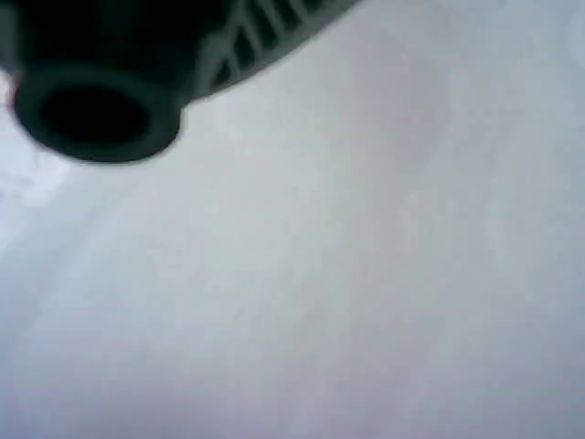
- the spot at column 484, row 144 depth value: 19.1 cm
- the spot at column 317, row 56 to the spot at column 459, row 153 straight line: 7.9 cm
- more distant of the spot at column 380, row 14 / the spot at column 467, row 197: The spot at column 467, row 197
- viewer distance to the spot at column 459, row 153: 19.2 cm
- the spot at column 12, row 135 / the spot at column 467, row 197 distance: 21.9 cm
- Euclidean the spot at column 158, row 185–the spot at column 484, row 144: 15.6 cm
